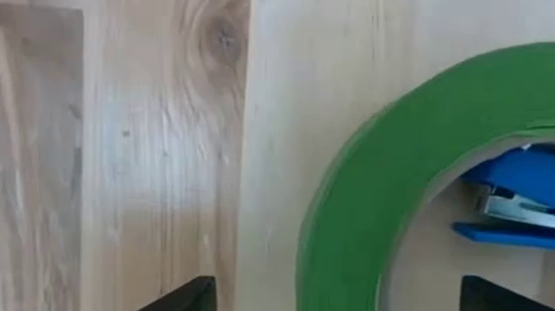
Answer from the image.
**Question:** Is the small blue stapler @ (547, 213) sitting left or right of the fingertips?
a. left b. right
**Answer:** b. right

